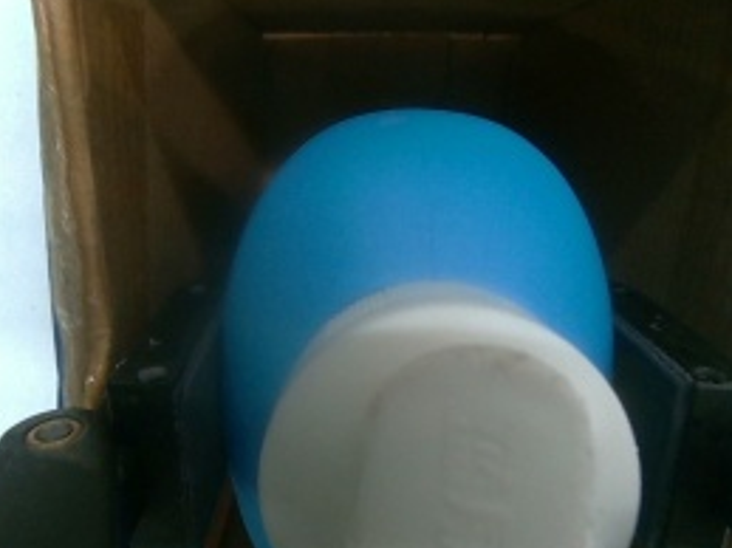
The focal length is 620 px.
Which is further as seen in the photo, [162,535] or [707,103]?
[707,103]

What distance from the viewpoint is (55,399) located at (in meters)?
0.259

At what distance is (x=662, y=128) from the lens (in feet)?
0.312

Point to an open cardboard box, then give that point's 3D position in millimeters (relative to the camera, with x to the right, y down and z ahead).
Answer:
(97,190), at (-27, -8, 61)

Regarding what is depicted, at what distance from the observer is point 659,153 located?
95mm

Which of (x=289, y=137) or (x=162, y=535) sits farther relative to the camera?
(x=289, y=137)

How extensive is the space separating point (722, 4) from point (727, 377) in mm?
64

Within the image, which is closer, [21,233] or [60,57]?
[60,57]

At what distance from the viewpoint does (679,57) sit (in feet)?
0.298

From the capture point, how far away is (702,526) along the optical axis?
77 millimetres

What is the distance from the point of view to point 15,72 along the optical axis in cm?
23.5

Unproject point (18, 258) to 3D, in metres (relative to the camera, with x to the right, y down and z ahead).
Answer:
(-0.144, -0.006, 0.248)

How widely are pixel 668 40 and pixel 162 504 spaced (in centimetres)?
9.6

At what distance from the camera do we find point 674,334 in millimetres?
80

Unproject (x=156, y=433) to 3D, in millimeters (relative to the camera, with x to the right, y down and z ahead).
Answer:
(-24, 18, 69)

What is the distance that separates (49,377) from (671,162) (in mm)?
253

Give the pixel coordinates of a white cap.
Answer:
[422,360]

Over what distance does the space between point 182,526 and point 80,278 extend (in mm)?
33

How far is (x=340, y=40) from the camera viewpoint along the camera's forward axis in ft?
0.727
